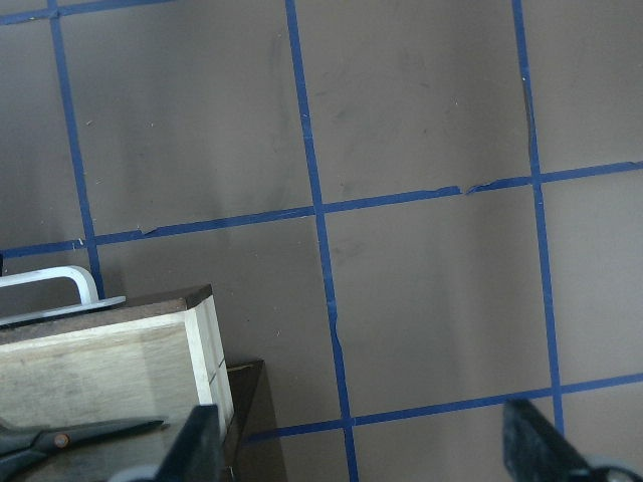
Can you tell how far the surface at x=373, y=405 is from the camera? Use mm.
519
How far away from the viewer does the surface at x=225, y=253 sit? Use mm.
500
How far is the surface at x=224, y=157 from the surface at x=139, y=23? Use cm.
16.0
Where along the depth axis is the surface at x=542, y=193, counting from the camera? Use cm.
50.7
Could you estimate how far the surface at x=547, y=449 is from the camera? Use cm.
11.7
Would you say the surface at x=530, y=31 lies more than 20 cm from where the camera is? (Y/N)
Y
